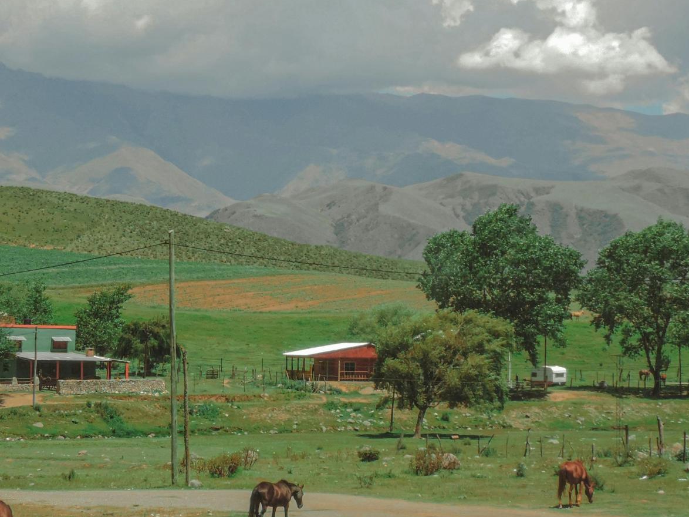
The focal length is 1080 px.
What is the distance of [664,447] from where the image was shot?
56.9 metres

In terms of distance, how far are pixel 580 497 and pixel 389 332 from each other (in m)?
30.6

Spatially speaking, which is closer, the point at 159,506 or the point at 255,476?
the point at 159,506

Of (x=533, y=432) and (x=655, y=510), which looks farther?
(x=533, y=432)

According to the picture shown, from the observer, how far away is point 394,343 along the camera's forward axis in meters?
69.6

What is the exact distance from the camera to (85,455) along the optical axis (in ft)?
185

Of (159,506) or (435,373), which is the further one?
(435,373)

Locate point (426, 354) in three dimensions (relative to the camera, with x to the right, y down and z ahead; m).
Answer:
(5.04, 5.93, 66.73)

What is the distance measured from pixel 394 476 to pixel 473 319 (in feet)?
77.4

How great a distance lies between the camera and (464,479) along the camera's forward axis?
47649 mm

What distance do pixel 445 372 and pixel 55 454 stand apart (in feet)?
78.6

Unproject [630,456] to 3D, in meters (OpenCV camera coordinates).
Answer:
(13.42, 9.31, 51.45)

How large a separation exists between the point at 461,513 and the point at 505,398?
3617 cm

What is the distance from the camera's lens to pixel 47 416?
7236cm

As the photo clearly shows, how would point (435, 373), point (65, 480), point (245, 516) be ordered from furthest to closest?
point (435, 373) → point (65, 480) → point (245, 516)

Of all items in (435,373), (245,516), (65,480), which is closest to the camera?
(245,516)

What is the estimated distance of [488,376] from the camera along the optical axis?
67791 millimetres

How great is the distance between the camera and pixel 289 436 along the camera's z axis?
71.9 m

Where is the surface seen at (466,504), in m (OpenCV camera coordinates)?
(4.59, 9.27, 40.86)

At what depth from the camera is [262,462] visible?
5619 cm

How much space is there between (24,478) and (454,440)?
29.8 m

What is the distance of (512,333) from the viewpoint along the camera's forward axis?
252 feet

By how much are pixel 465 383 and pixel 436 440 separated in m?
4.14
